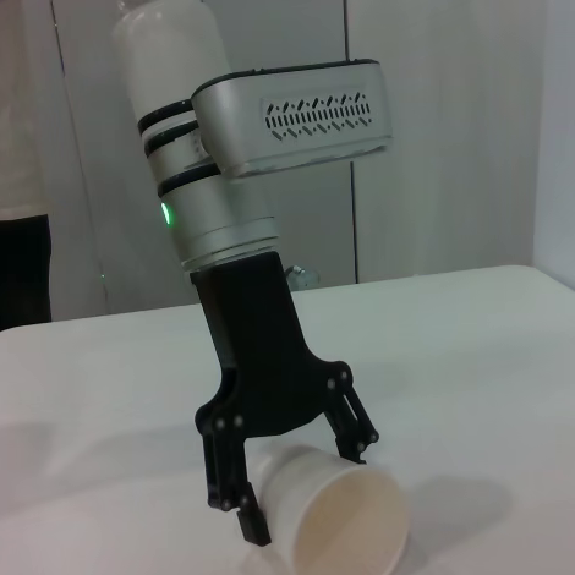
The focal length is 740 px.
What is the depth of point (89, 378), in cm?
68.3
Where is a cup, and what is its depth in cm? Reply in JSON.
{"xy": [328, 515], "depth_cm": 40.9}
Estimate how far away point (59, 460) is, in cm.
56.0
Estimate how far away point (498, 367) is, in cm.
67.3
